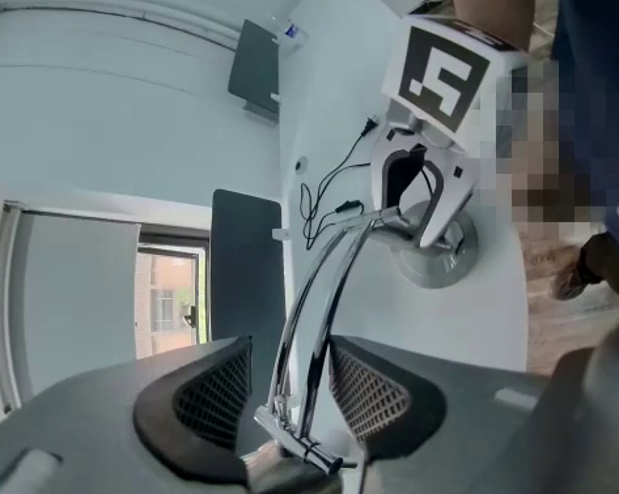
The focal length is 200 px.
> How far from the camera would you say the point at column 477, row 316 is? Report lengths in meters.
0.254 m
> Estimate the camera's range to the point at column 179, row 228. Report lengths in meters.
0.716 m
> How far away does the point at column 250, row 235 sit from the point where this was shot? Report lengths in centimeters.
58.2 cm
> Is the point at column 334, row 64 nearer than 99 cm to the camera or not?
yes
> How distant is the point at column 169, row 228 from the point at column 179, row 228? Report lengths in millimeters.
42 mm
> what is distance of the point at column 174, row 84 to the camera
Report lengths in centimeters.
57.4 cm
